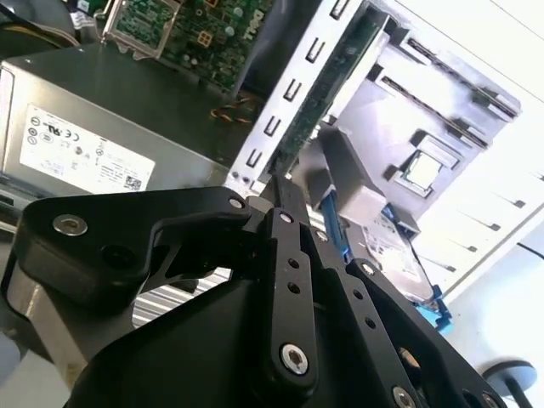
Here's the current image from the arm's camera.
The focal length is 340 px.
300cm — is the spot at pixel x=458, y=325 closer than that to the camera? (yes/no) yes
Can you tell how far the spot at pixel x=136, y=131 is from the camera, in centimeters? 20.4cm
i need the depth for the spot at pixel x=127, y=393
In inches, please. 2.0in
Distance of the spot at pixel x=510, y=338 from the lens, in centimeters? 179.9cm
